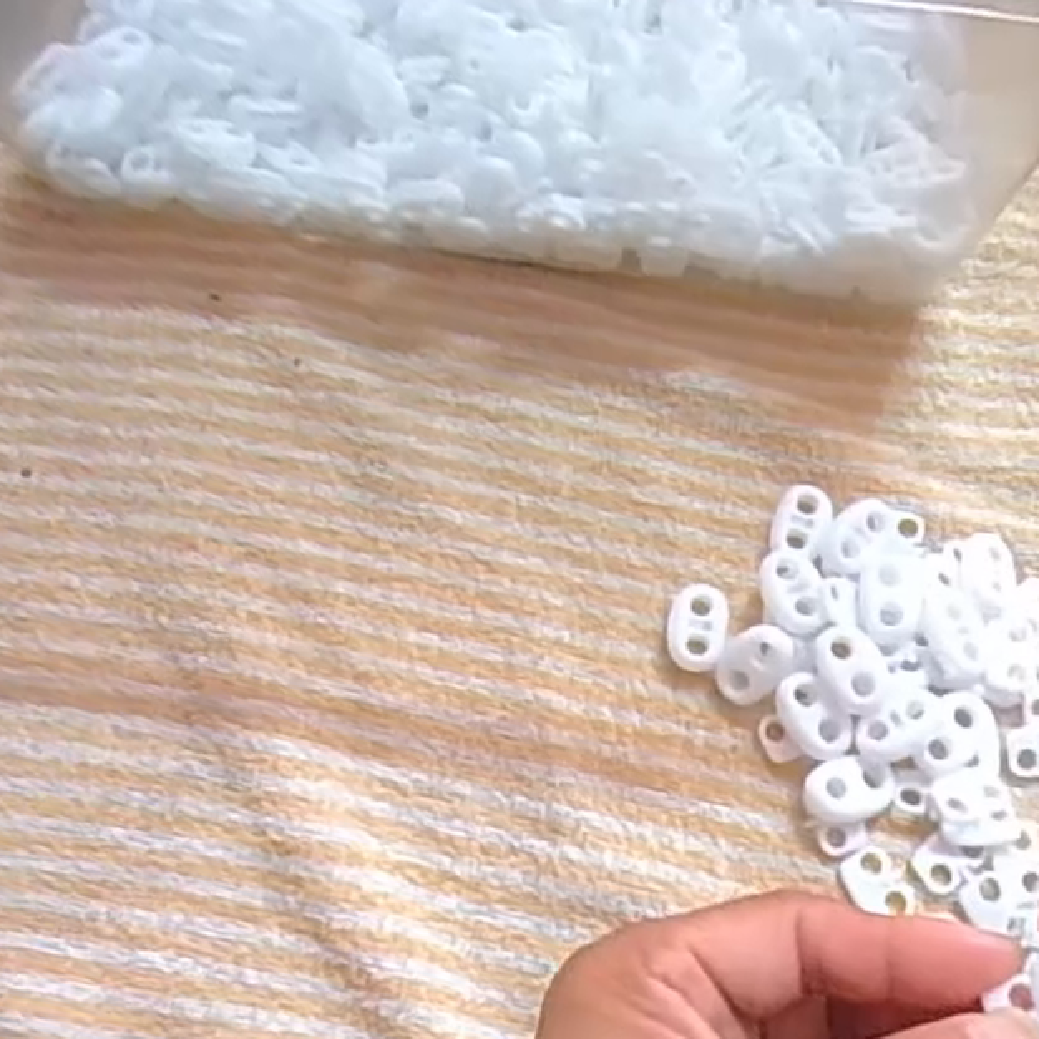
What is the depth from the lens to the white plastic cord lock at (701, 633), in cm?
29.9
